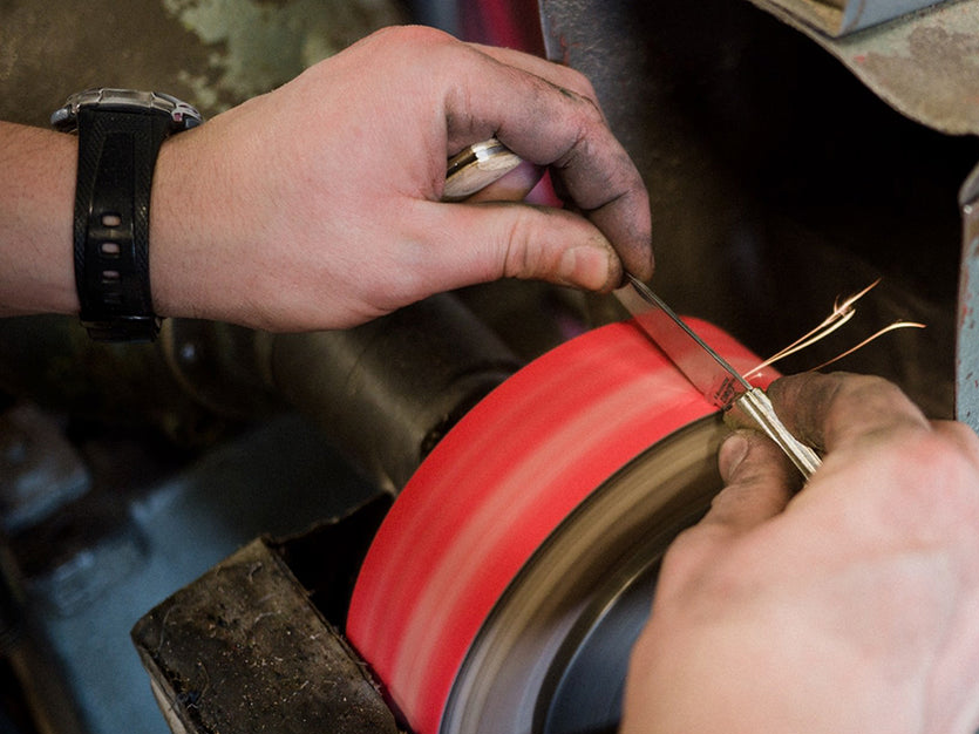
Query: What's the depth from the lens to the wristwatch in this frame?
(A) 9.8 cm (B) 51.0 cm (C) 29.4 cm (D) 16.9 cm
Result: C
